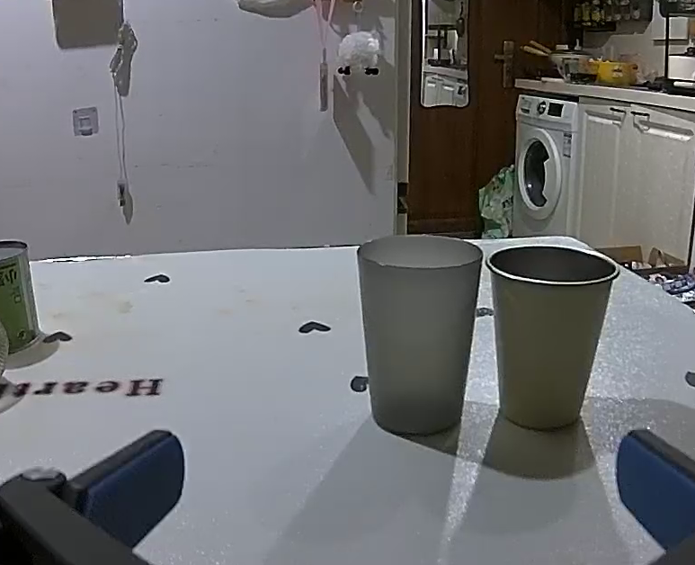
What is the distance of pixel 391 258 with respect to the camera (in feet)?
1.354

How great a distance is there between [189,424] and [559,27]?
3.480 metres

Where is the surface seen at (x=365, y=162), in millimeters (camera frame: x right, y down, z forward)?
(36, -250, 1382)

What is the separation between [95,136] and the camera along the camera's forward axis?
1292 mm

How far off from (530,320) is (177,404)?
241 mm

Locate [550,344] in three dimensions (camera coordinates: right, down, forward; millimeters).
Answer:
(118, 36, 378)

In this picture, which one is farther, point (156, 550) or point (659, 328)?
point (659, 328)

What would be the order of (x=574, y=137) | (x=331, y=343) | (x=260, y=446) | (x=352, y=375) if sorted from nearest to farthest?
(x=260, y=446) → (x=352, y=375) → (x=331, y=343) → (x=574, y=137)

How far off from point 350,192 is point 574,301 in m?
1.061

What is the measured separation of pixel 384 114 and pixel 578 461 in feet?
3.575

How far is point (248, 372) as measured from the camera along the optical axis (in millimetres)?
494

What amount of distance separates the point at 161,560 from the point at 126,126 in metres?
1.158

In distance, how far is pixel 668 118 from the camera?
199.6cm

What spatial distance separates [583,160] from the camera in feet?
8.606

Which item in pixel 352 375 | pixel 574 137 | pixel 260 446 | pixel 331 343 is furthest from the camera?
pixel 574 137

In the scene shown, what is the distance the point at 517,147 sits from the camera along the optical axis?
10.619 ft

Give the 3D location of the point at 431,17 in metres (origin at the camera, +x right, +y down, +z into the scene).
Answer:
(0.417, -1.372, 3.262)

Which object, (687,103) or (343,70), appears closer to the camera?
(343,70)

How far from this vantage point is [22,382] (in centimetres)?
46.8

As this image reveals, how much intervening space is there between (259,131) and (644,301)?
924 mm

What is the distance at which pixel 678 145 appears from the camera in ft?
6.438

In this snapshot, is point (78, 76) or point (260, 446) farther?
point (78, 76)

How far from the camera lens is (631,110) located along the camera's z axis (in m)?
2.222
